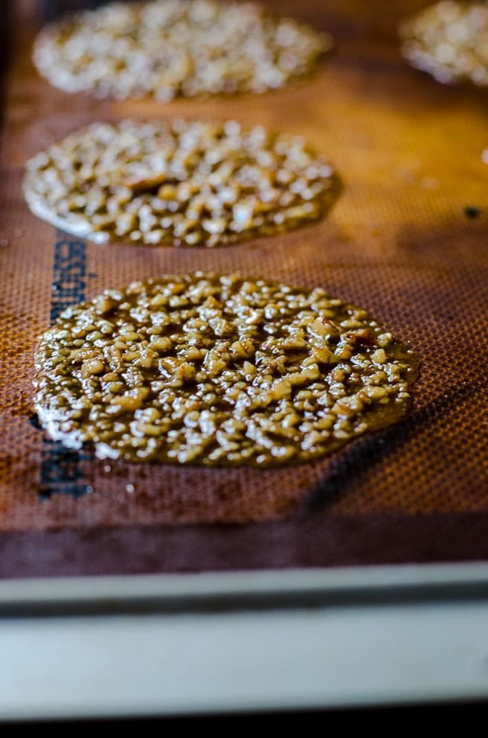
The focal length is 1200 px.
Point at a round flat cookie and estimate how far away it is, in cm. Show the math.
Position in the image: (216, 373)
Opposite edges: (38, 373), (416, 373)
Apparent size = 416 − 38 = 378 px
Physical size ≈ 8.8 cm
Depth = focal length × physical size ÷ apparent size = 1200 × 8.8 ÷ 378 = 27.9 cm
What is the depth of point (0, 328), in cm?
29.9
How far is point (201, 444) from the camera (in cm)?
26.2
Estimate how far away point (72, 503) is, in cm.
25.2
